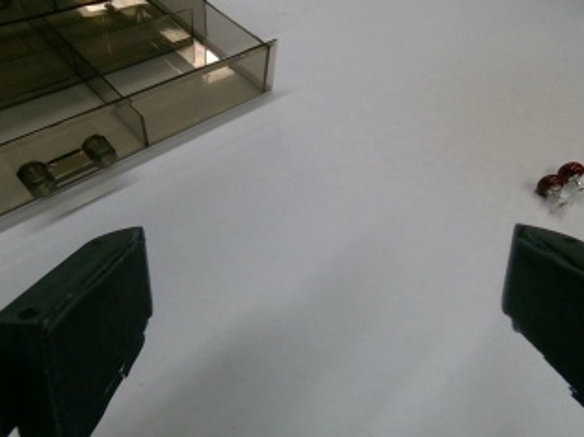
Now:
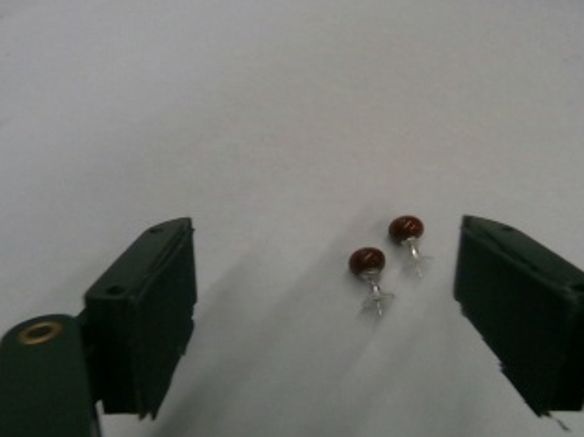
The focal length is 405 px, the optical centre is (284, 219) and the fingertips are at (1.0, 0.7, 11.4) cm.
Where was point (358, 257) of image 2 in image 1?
[545, 180]
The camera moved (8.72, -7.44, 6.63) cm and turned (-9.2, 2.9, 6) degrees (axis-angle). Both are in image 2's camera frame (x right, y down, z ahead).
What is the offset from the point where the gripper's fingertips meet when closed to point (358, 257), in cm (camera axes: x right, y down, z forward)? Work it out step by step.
Match in image 1: (545, 180)
Lens distortion: small
With the camera's turn undone = (545, 180) rotated by (9.2, -2.9, -6) degrees = (516, 89)
Shift in y = 89 - 257 = -168 px
Pixels from centre = 89 - 219 = -130 px
Depth = (focal length · move down - pixels from centre · move ahead) / shift = (405 · (-7.44) - (-130) · 6.63) / (-168) = (-3013.2 - (-861.9)) / (-168) = -2151.3 / (-168) = 12.8 cm
Right of the camera = (x - centre x) · depth / focal length = (358 - 284) · 12.8 / 405 = 2.3 cm
Down from the camera = (y - centre y) · depth / focal length = (257 - 219) · 12.8 / 405 = 1.2 cm
From the fingertips = (right, down, depth) - fingertips = (2.3, 1.2, 12.8) - (1.0, 0.7, 11.4) = (1.3, 0.5, 1.4) cm
Between the fingers? maybe
